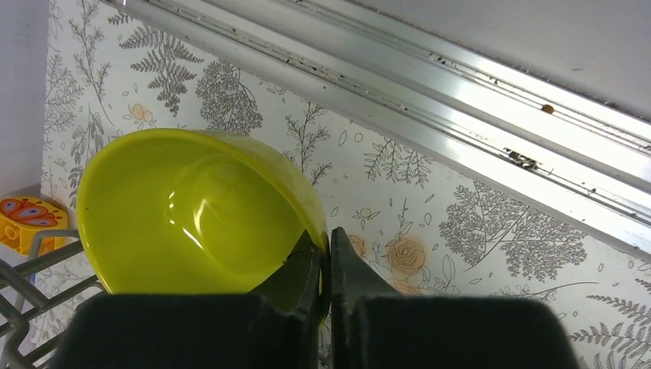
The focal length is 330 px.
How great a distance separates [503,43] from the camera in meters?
0.201

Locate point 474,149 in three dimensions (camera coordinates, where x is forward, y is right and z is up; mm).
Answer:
(222, 98, 26)

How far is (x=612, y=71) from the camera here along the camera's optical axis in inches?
7.49

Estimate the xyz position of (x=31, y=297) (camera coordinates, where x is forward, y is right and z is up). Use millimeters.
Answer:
(157, -142, -52)

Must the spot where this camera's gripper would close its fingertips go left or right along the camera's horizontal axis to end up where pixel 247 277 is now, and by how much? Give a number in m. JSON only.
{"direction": "left", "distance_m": 0.043}

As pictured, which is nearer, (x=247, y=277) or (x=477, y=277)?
(x=247, y=277)

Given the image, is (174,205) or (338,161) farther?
(338,161)

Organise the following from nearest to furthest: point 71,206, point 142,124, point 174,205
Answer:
point 174,205 < point 142,124 < point 71,206

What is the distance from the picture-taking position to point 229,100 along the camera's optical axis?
249 millimetres

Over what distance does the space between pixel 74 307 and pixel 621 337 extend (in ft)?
1.685

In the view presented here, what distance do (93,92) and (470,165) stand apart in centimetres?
31.2

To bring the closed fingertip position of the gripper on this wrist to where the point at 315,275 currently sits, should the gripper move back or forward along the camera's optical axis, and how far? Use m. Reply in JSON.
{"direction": "back", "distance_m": 0.061}

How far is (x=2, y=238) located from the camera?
0.307 meters

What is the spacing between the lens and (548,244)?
0.215 metres

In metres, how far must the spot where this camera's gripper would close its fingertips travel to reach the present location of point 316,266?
0.055

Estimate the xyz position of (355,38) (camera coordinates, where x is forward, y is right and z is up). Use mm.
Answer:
(229, 18, 104)

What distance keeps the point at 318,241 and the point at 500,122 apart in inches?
6.57

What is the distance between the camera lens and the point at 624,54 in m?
0.187

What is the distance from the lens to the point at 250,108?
9.70 inches

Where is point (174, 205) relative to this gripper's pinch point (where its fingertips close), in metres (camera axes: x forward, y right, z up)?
(0.019, -0.078, 0.009)

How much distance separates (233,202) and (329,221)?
98mm

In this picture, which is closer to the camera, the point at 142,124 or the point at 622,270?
the point at 622,270

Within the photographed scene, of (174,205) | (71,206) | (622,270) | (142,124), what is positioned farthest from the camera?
(71,206)

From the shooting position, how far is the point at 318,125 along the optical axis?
0.236 metres

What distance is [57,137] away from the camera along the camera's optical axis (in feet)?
1.012

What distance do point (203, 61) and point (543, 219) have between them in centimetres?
26.0

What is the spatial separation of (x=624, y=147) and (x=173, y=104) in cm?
31.3
